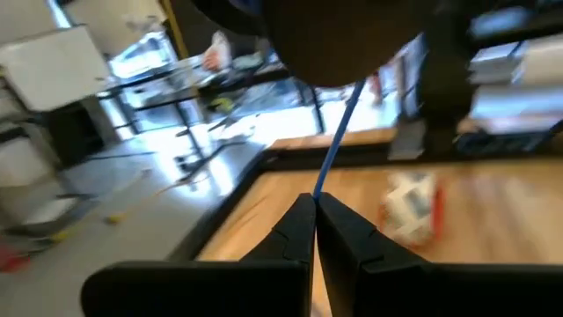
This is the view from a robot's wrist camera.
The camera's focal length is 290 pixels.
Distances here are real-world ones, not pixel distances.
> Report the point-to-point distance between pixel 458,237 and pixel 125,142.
460.1 cm
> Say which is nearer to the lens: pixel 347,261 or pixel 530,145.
Pixel 347,261, by the look of it.
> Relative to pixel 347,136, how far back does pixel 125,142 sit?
350.1 cm farther.
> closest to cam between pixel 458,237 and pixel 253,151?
It looks like pixel 458,237 is nearer.
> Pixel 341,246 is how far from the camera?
Roughly 6.9 cm from the viewpoint.
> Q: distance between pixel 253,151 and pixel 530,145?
Straight line: 260.1 cm.
